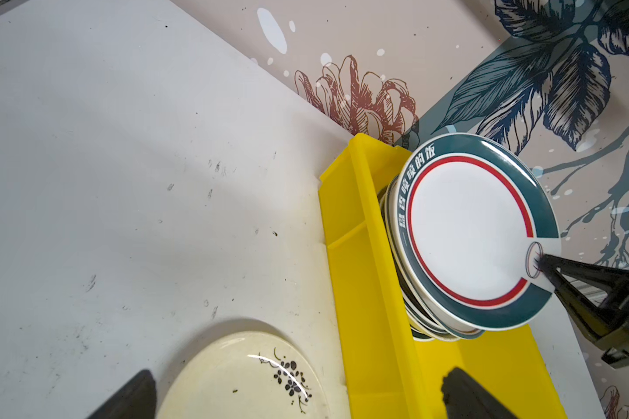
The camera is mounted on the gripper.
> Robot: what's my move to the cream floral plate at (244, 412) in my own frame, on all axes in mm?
left by 43 millimetres / down by 157 millimetres / forward by 88 millimetres
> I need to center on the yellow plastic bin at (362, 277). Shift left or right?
right
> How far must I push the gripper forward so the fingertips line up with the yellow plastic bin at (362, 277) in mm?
183 millimetres
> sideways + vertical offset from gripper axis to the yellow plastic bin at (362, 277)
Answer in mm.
right by 69 millimetres / down by 102 millimetres
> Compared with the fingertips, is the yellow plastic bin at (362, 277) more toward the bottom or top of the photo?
top
